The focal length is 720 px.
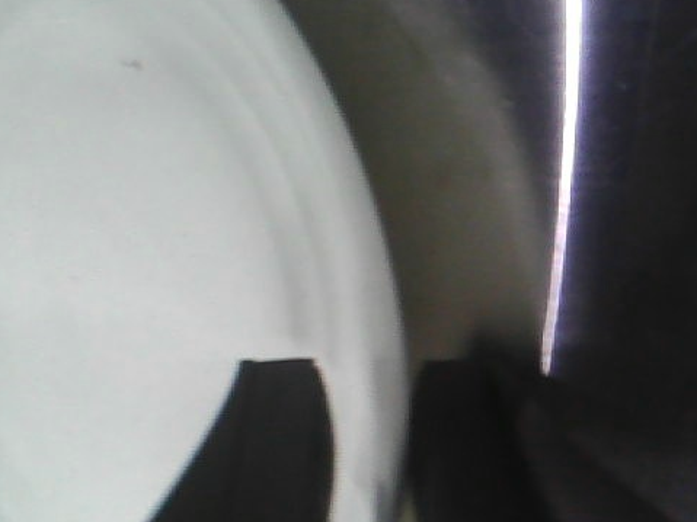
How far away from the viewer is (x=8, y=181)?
0.168 meters

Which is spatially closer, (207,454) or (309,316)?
(207,454)

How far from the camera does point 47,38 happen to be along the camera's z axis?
0.151 metres

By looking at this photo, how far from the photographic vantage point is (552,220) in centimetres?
12.2

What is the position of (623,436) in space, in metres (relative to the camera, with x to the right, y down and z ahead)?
(0.046, 0.029, 0.122)

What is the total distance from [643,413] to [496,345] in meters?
0.025

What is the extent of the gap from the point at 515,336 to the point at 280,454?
57 mm

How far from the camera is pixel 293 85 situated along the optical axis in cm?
11.1

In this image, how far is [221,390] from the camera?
0.480 feet

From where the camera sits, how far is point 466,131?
0.128 m

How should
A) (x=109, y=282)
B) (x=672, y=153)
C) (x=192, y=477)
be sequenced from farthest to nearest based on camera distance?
(x=109, y=282)
(x=672, y=153)
(x=192, y=477)

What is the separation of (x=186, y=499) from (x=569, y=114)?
3.09 inches

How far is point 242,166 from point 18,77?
0.063 meters

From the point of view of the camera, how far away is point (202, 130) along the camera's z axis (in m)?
0.136

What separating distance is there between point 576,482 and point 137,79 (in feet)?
0.358

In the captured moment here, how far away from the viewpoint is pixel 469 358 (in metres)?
0.121

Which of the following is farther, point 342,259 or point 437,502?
point 342,259

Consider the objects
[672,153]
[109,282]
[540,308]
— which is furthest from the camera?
[109,282]

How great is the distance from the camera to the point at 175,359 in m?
0.152

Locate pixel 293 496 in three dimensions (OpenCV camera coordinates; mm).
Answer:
(-6, 24, 76)

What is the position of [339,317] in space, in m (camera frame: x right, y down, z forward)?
(-0.001, 0.010, 0.124)

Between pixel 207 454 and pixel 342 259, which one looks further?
pixel 342 259

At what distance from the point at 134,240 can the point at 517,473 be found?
97mm
